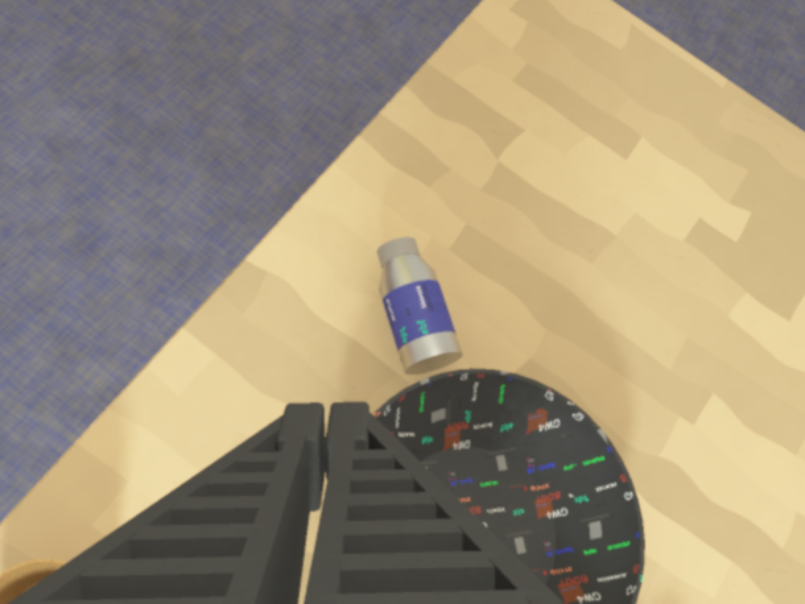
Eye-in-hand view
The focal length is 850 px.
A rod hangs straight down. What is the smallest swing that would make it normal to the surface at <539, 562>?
roughly 0°
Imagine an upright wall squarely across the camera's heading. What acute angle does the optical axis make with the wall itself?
roughly 25°
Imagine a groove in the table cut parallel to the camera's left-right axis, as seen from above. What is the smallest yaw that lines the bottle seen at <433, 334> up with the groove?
roughly 73°
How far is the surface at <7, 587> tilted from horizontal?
roughly 87°
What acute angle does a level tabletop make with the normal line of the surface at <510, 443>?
roughly 47°
